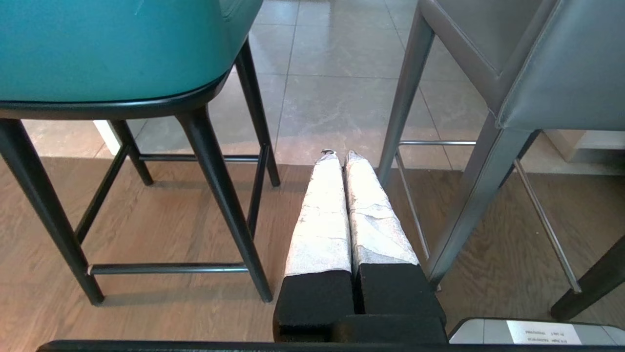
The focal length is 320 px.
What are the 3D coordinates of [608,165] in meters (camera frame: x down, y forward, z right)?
(-0.043, 1.084, 1.018)

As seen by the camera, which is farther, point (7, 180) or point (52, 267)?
point (7, 180)

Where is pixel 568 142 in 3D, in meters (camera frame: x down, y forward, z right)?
(-0.120, 1.044, 0.846)

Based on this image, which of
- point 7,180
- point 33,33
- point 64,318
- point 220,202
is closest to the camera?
point 33,33

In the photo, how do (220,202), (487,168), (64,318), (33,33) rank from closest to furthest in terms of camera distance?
(33,33) → (487,168) → (220,202) → (64,318)

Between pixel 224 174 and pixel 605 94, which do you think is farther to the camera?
pixel 224 174

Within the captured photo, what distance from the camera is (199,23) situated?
313 mm

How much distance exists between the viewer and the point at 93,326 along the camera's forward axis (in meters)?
0.70

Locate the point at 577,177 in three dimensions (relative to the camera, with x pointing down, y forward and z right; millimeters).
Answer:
(-3, 1044, 879)

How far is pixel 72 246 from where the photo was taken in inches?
23.75

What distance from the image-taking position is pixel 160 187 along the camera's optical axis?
38.58 inches

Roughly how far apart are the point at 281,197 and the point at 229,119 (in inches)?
17.83

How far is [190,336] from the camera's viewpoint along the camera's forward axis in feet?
2.30

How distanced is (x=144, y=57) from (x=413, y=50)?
0.55m

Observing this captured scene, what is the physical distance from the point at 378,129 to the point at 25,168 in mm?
1020

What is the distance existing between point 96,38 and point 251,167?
0.79 meters

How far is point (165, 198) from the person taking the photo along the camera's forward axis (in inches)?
37.43

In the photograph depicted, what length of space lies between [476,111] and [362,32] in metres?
0.86

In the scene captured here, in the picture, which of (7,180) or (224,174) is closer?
(224,174)

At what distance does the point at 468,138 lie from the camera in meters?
1.18

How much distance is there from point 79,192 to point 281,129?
68.4cm

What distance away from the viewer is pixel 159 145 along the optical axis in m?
1.11

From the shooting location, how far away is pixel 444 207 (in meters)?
0.96
